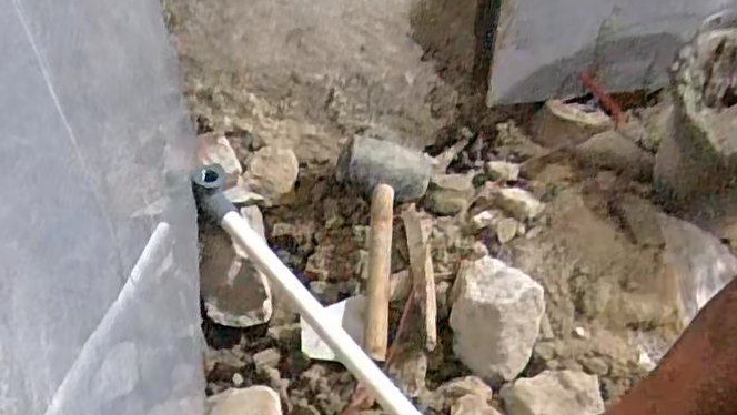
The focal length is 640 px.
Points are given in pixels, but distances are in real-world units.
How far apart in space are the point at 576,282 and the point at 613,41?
32.8 cm

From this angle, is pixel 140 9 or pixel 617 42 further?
pixel 617 42

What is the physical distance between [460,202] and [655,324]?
0.268m

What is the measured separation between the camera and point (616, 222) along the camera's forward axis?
0.747 metres

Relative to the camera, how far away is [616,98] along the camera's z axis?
89.5 centimetres

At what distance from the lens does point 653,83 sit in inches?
34.91

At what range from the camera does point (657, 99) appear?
0.903 meters

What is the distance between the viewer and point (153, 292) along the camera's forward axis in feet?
2.358

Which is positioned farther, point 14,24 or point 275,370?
point 275,370

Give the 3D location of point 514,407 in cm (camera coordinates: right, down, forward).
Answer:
(14.1, 19.4, 61.0)

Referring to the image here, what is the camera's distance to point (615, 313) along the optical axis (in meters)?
0.686

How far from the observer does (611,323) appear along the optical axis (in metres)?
0.688

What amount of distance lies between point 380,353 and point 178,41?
427mm

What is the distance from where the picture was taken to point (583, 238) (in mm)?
736

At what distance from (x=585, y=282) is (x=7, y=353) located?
0.610 metres

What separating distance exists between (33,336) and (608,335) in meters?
0.607

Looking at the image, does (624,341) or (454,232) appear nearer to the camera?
(624,341)

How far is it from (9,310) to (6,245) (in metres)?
0.021

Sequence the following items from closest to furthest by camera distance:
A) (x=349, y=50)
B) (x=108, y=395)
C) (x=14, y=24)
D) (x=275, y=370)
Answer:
(x=14, y=24) < (x=108, y=395) < (x=275, y=370) < (x=349, y=50)

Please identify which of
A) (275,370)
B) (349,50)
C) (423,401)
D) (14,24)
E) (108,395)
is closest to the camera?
(14,24)

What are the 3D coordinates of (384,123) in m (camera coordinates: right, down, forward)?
(0.023, -0.117, 0.897)

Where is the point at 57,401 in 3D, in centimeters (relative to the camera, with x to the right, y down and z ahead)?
(-11.3, 7.0, 23.3)

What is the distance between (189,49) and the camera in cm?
76.7
